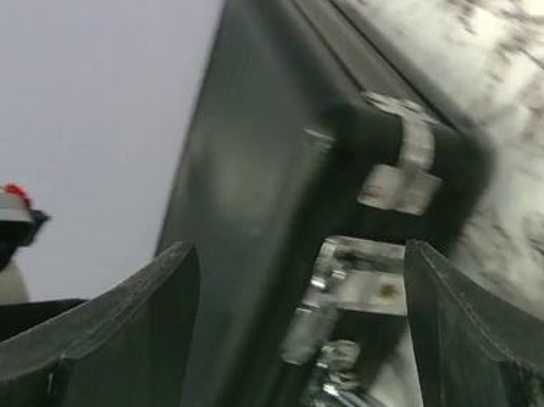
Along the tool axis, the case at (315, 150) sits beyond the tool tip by 3.1 cm.
